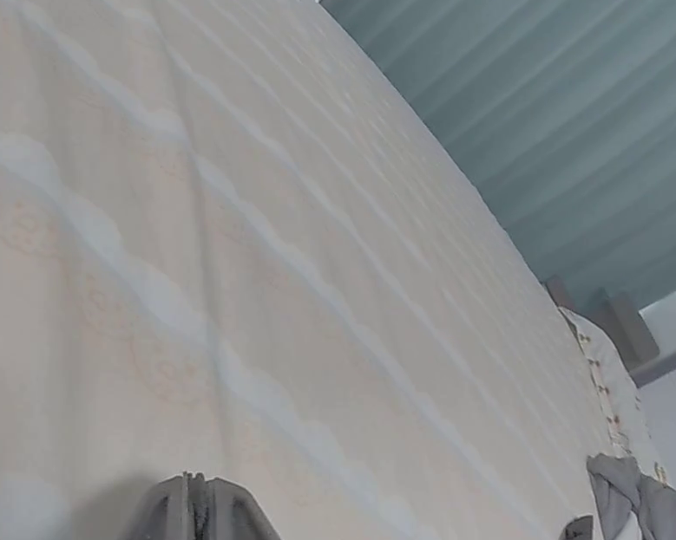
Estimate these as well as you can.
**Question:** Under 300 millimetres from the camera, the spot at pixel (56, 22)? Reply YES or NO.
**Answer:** YES.

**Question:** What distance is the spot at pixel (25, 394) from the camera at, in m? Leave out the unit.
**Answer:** 0.081

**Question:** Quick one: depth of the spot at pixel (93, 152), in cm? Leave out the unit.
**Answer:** 13.6

